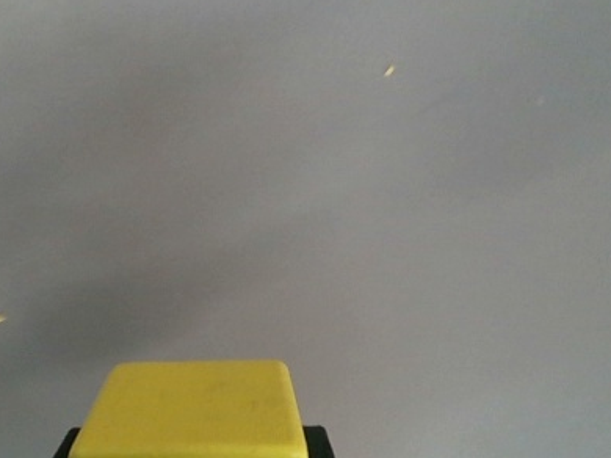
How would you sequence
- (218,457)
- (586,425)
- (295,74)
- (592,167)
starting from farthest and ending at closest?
1. (586,425)
2. (592,167)
3. (295,74)
4. (218,457)

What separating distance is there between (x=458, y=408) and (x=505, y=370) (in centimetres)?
3.8

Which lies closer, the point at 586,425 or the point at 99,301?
the point at 99,301

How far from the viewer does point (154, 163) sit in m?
0.297

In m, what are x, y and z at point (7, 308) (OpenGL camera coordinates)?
(-0.163, -0.043, -0.314)

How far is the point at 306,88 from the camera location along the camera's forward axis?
29.5 cm

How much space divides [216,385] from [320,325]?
0.669ft

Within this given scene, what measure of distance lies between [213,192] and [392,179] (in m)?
0.093

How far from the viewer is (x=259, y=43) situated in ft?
0.927

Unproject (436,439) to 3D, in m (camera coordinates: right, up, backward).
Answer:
(0.084, -0.137, -0.402)

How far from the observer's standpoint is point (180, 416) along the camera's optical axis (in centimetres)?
13.4

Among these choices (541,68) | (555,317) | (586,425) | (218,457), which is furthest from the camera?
(586,425)

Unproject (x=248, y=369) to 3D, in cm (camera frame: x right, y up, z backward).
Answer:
(-1.5, -3.7, -16.1)

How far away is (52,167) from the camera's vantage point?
28.8cm

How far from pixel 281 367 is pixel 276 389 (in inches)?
0.57

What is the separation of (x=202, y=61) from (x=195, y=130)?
0.109 ft

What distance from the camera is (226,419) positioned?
133 mm

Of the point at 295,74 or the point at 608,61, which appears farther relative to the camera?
the point at 608,61

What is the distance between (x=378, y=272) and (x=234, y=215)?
88mm

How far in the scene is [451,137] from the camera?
31.8cm

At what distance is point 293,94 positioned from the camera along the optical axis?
0.295m

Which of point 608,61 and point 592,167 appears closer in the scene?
point 608,61

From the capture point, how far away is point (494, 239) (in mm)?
347
